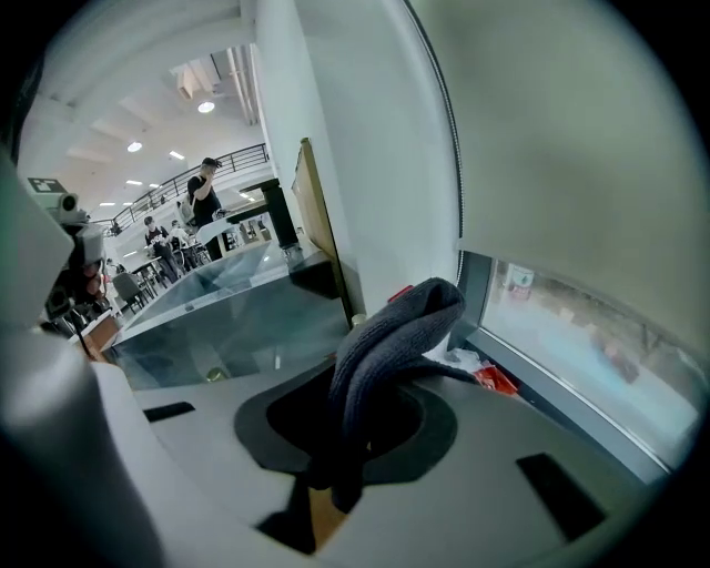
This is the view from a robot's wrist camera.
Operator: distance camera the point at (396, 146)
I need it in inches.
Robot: That's 8.4in.
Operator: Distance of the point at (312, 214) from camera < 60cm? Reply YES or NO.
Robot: YES
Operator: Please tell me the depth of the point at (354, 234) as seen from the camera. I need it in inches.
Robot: Somewhere near 9.3in.
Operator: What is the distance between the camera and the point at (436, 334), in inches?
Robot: The depth is 3.1in.
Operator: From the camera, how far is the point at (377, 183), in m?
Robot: 0.223m.
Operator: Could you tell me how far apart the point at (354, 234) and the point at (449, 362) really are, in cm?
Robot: Close to 47.2cm.
